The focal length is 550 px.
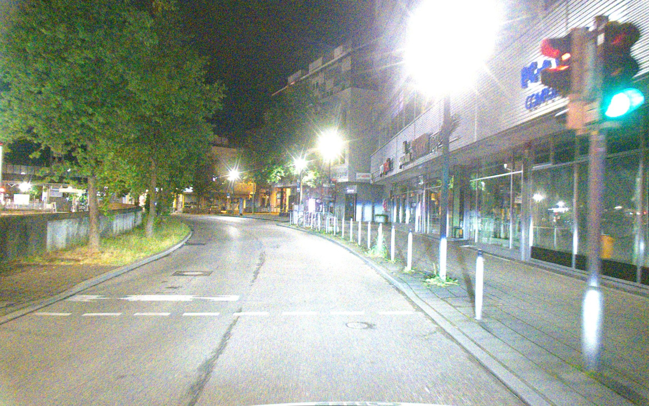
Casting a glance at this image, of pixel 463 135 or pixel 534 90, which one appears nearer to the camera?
pixel 534 90

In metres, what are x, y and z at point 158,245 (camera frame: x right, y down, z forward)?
(-5.78, 1.48, 18.44)

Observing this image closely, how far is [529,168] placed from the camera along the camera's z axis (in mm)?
15056

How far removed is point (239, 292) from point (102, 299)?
2.26m

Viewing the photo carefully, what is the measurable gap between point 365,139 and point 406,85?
2189cm

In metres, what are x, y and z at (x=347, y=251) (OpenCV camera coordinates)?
(0.60, 1.66, 18.53)

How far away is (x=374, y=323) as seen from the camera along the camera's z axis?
7254 mm

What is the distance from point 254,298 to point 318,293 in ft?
3.91

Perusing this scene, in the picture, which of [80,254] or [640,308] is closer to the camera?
[640,308]

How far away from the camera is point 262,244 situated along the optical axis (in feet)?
70.8

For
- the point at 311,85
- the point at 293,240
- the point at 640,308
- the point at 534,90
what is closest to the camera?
the point at 640,308

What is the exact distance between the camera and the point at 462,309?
8.07 meters

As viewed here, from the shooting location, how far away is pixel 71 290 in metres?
9.37

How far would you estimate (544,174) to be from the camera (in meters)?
14.2

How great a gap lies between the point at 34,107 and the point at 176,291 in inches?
331

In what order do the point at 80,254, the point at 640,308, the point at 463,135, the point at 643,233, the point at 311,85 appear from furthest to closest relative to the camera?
the point at 311,85 → the point at 463,135 → the point at 80,254 → the point at 643,233 → the point at 640,308

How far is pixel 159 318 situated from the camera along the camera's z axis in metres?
7.53

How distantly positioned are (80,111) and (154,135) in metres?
9.57

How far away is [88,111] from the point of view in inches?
521

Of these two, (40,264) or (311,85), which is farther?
(311,85)

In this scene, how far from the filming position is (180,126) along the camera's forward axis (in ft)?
73.0

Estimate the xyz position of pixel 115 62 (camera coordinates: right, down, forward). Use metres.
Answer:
(-4.97, -3.03, 12.66)

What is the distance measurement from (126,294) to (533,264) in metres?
10.1
